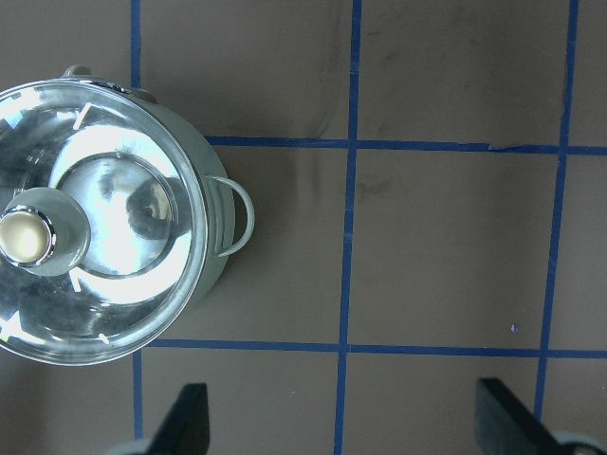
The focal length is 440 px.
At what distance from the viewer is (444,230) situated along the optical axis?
500mm

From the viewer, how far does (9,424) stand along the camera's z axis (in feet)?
1.74

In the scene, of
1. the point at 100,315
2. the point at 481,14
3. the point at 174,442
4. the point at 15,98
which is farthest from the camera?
the point at 481,14

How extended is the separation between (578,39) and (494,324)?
1.085 ft

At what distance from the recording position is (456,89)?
48.2cm

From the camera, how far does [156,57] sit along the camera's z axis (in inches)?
18.90

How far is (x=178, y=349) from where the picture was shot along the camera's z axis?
51.8 cm

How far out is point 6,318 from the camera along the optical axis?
0.38m

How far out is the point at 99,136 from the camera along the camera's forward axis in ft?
1.35

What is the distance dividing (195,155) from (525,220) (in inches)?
14.53

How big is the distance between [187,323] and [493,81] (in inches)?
17.44

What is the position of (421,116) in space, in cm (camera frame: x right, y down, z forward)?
(12.4, -12.0, 48.6)

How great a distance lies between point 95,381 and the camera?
524mm

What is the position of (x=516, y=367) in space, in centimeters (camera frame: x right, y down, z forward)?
(24.6, 16.9, 51.9)

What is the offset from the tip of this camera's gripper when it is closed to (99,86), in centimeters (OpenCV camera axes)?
(-18.2, -17.2, 19.6)

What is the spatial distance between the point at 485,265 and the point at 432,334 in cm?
10.0

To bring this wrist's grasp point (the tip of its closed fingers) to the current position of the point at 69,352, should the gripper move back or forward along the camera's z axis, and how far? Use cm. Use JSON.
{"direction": "forward", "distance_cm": 22.1}

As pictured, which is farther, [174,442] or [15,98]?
[15,98]

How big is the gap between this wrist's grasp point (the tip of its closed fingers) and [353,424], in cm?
41.2

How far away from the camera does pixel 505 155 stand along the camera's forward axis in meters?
0.49

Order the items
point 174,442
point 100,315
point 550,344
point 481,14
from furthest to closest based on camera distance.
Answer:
1. point 550,344
2. point 481,14
3. point 100,315
4. point 174,442

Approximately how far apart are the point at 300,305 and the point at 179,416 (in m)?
0.39

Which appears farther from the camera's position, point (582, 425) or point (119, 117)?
point (582, 425)

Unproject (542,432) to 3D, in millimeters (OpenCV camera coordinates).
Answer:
(59, 53, 111)

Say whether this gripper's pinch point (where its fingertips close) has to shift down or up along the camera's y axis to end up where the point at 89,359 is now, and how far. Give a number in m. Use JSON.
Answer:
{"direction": "down", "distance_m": 0.057}

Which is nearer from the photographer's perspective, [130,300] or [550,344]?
[130,300]

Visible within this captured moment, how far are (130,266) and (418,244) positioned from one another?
1.029ft
